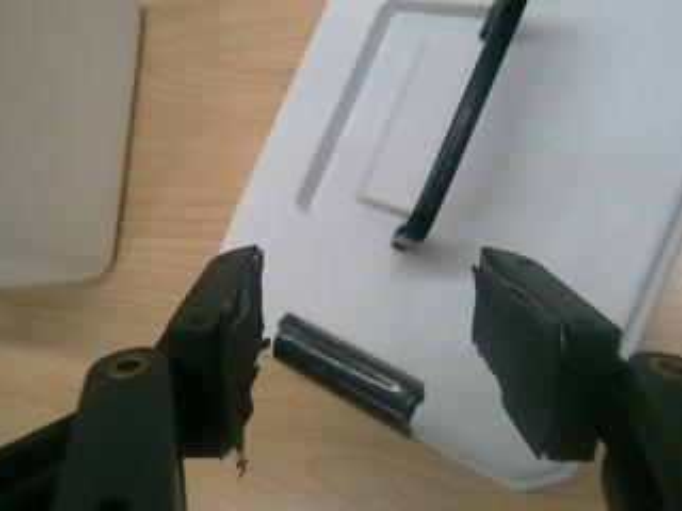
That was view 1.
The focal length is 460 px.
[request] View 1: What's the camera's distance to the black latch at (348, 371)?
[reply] ~188 millimetres.
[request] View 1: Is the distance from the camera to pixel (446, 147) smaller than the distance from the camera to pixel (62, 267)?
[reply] Yep.
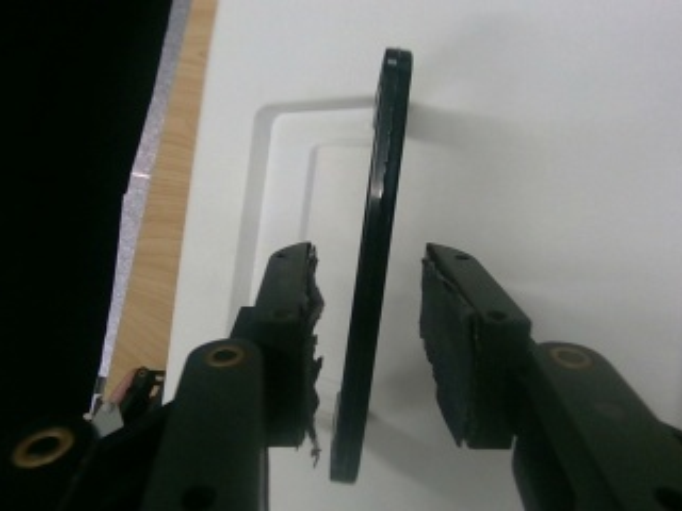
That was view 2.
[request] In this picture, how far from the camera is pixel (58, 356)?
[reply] ~1027 millimetres.
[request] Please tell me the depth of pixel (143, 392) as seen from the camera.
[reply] ~326 millimetres.
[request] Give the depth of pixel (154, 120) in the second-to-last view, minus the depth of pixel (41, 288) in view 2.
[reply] -664 millimetres.
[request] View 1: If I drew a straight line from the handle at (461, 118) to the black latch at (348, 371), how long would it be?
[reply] ~105 millimetres.
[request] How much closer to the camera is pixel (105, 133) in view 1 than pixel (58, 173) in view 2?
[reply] 668 millimetres.
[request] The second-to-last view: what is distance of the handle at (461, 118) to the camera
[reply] ~152 millimetres.
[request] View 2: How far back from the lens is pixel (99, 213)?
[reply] ~1051 millimetres.
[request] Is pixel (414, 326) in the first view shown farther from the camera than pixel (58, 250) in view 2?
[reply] Nope.
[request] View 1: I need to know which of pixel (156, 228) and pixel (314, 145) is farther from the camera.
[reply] Pixel (156, 228).
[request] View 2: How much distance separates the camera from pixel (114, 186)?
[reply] ~1067 millimetres.
